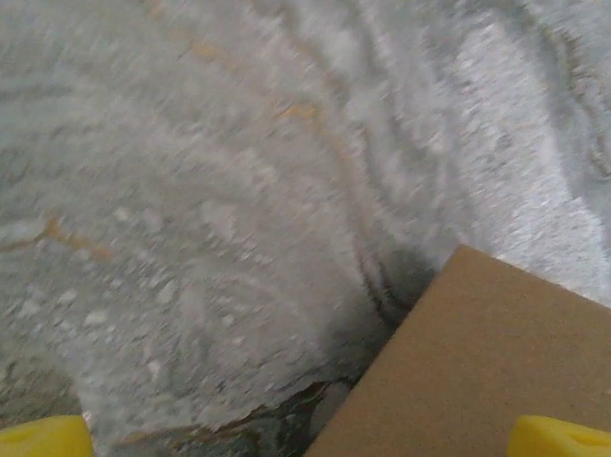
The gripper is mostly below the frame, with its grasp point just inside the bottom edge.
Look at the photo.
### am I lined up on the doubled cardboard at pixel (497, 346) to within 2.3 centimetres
nope

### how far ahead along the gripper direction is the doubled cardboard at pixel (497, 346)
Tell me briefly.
Roughly 2.4 centimetres ahead of the tips.

